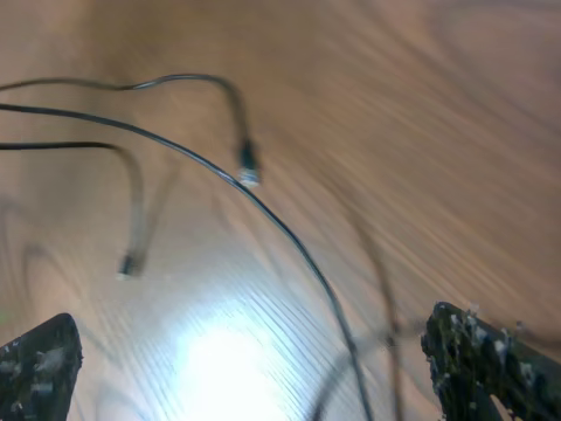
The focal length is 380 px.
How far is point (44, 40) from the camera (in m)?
0.54
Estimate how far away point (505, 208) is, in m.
0.25
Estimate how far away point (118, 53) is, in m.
0.46
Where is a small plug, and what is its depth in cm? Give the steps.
Pixel: (249, 176)
Edges: (245, 141), (250, 187)
Span in the image = √((250 - 245)² + (187 - 141)²) = 46 px
Real span ≈ 4.5 cm
Depth = focal length × real span / span in the image = 380 × 4.5 / 46 = 37.2 cm
